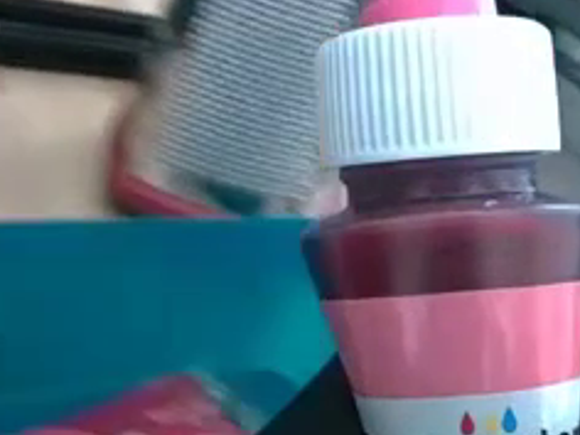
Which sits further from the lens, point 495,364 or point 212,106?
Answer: Point 212,106.
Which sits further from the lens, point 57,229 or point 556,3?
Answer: Point 556,3.
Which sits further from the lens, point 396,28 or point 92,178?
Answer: Point 92,178.
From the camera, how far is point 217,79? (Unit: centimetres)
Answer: Approx. 34.7cm.
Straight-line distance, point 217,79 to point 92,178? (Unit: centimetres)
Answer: Approx. 10.5cm.
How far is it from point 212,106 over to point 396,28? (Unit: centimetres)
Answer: Approx. 27.9cm.
